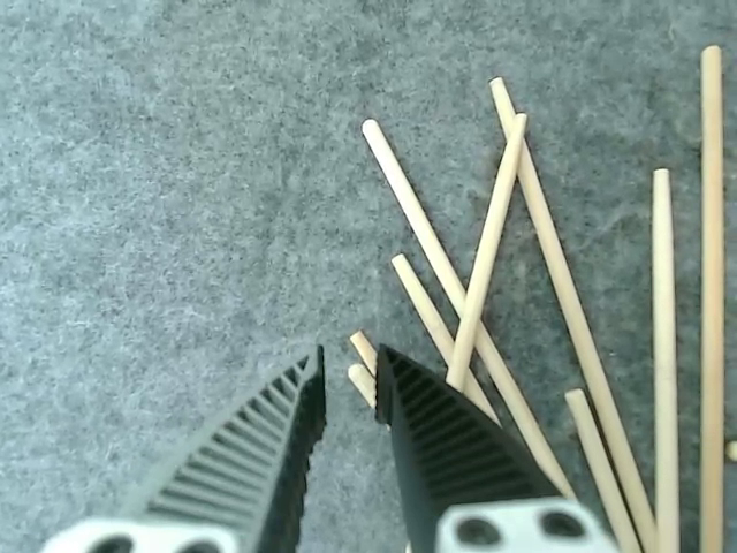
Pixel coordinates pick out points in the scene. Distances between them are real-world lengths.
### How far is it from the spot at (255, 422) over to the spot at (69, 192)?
0.127 m.

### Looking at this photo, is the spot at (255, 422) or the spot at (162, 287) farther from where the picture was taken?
The spot at (162, 287).

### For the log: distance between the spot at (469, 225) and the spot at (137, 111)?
0.121 m.

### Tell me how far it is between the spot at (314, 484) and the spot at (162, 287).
0.082 m.

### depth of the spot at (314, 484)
0.166 m.

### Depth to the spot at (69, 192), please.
0.180 m.

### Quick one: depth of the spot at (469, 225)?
0.174 m.

